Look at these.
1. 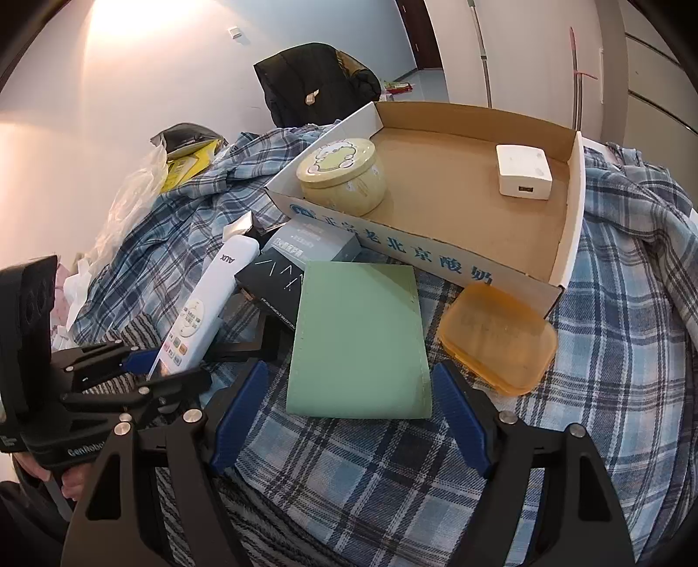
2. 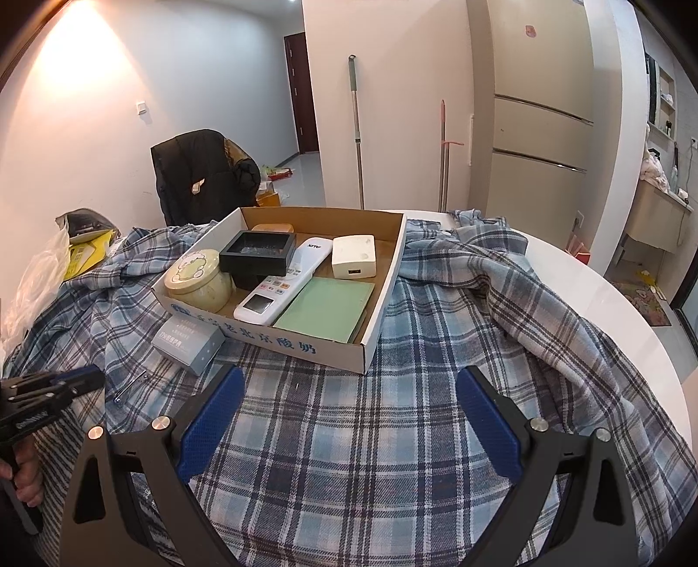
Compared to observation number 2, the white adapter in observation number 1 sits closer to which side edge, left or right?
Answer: Right.
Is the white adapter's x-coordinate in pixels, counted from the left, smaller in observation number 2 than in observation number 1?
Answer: Yes.
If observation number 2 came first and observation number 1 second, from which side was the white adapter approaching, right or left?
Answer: Left.
